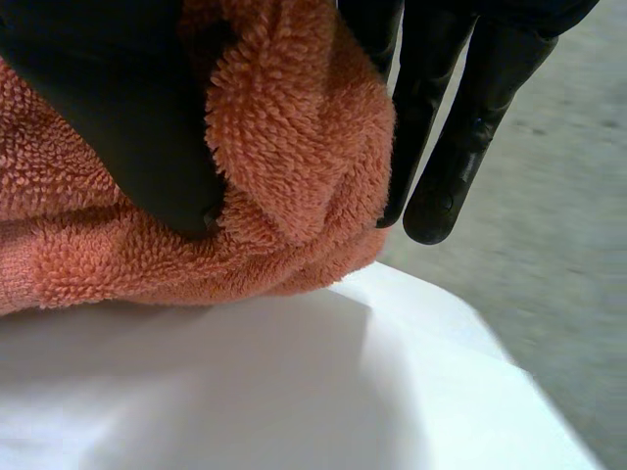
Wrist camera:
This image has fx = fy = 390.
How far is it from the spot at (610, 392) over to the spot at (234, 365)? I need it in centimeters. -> around 52.6 cm
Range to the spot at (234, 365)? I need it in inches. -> around 6.7 in
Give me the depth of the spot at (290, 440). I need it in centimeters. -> around 14.4 cm
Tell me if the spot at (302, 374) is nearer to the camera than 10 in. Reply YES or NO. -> YES
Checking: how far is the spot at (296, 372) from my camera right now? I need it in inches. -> around 7.2 in
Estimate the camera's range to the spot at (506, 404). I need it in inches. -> around 9.1 in
